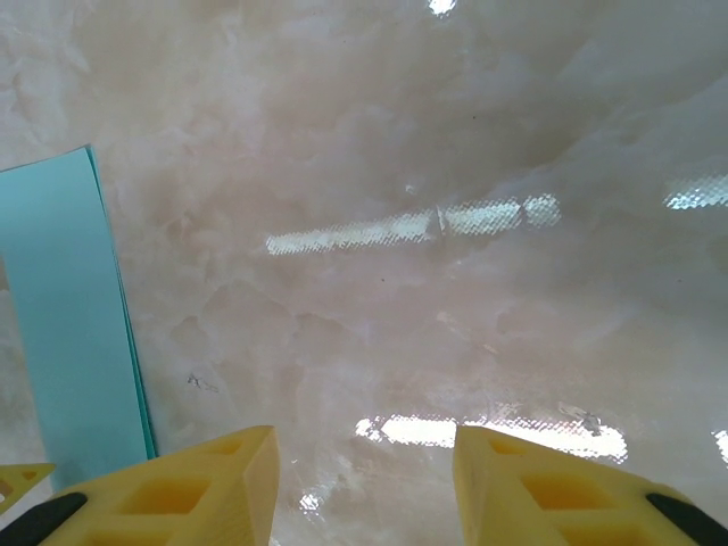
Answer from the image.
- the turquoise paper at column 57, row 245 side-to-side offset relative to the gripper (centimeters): 15 left
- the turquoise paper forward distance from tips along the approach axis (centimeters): 13
